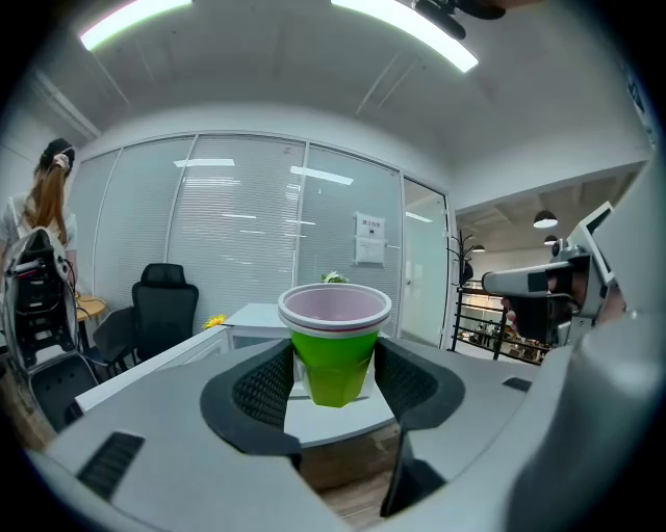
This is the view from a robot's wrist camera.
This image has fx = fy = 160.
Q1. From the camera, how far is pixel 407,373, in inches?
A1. About 2.4 inches.

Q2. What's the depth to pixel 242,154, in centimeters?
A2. About 115.8 centimeters.

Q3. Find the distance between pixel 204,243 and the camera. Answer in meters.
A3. About 1.059 meters.

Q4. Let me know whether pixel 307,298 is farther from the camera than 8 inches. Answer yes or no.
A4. No.

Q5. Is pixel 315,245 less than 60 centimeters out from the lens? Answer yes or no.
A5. No.

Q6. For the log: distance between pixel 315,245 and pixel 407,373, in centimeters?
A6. About 133.2 centimeters.

